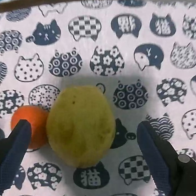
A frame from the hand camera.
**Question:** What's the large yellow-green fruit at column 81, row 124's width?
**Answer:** 6.0 cm

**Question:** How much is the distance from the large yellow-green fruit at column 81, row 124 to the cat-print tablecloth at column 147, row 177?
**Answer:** 10.6 cm

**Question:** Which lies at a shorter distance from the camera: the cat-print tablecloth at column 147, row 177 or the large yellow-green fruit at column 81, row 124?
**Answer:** the large yellow-green fruit

